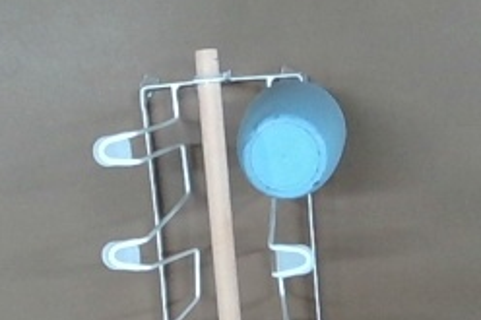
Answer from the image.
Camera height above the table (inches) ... 24.5
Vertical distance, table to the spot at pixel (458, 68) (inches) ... 0.0
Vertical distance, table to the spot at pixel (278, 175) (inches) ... 6.3
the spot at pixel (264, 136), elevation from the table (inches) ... 6.3
